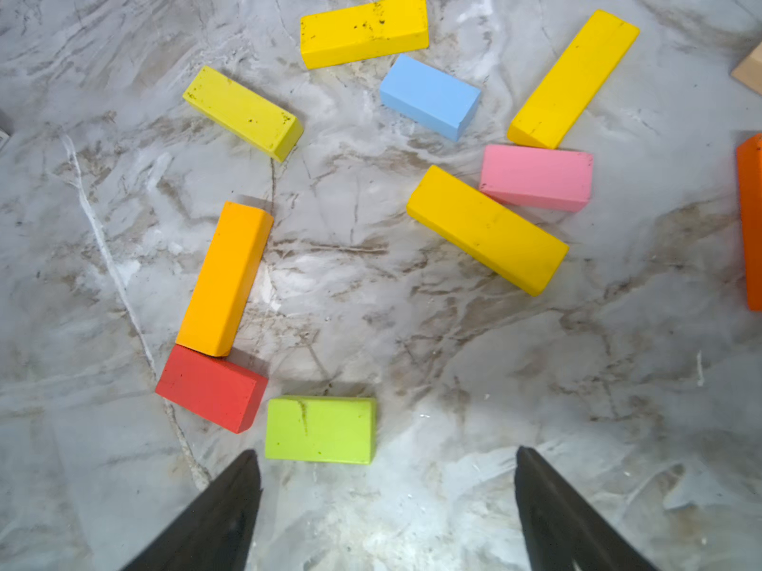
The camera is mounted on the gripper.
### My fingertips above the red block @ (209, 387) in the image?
nope

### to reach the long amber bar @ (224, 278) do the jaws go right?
nope

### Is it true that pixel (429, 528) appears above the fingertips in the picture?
nope

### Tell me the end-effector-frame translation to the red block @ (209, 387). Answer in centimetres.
left 10.7, then down 4.8, then forward 8.0

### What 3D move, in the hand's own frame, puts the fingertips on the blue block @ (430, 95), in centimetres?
right 2.4, then up 9.6, then forward 16.8

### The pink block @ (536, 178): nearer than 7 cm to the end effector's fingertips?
nope

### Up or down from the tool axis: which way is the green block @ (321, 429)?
down

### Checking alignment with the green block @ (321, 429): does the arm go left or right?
left

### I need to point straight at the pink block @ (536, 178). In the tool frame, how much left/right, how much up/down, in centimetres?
right 8.3, then up 5.6

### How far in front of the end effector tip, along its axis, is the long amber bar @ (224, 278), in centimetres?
11.7

